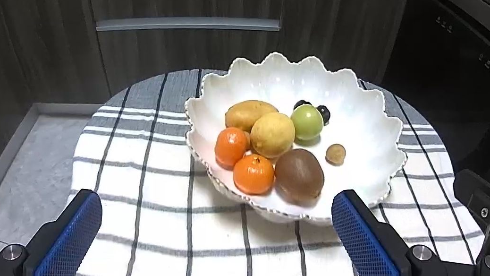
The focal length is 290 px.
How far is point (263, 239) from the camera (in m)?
0.293
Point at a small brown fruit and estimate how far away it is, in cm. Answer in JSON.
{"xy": [336, 154], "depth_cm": 35.4}
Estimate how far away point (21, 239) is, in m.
0.710
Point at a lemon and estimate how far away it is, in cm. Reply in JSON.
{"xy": [272, 134], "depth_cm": 34.0}
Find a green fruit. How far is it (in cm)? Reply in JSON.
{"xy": [306, 121], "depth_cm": 36.9}
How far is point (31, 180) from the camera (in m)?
0.891
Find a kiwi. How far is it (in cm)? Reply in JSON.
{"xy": [299, 176], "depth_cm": 29.8}
